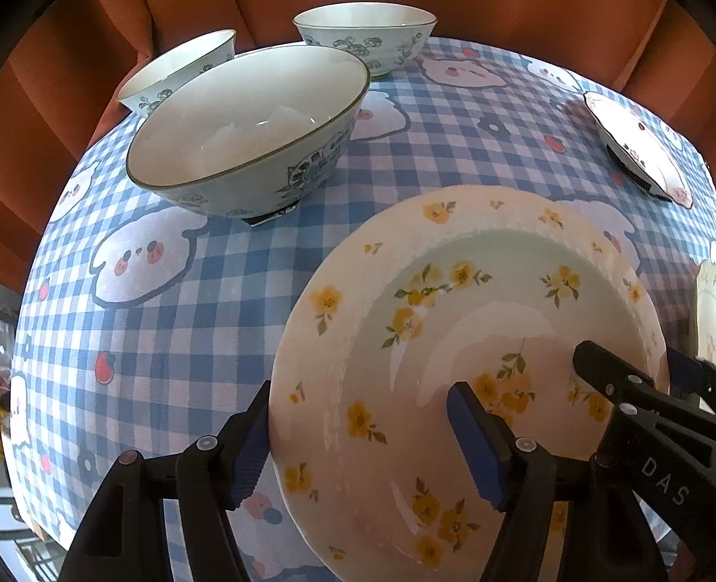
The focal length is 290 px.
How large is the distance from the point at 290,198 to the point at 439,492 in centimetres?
14.9

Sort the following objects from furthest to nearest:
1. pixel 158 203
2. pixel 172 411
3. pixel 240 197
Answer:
1. pixel 158 203
2. pixel 172 411
3. pixel 240 197

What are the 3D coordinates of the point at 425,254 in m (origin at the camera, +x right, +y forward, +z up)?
(0.028, 0.119, 0.015)

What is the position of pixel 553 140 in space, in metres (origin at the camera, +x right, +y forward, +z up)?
(0.179, 0.201, 0.144)

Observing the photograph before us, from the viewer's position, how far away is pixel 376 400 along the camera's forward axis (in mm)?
110

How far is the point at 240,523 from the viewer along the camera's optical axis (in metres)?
0.10

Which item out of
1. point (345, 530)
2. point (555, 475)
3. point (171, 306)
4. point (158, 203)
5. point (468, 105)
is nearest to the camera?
point (555, 475)

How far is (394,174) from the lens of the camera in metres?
0.18

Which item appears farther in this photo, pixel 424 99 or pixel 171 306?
pixel 424 99

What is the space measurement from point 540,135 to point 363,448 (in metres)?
0.28

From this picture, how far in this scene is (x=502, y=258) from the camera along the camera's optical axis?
5.04 inches

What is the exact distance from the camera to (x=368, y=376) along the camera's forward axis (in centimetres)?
11.0

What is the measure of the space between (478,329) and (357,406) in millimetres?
68

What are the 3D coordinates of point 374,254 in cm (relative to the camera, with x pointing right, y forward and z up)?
(0.7, 11.7, 1.5)

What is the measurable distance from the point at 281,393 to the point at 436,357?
2.71 inches

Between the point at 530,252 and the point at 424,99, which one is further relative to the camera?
the point at 424,99

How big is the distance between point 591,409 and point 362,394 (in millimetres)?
124

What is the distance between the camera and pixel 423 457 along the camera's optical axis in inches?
4.26

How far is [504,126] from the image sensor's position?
0.20 m

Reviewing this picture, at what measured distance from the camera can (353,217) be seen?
0.17m

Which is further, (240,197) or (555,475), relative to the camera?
(240,197)

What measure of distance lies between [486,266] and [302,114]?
0.13m

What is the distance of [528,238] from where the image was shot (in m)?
0.12
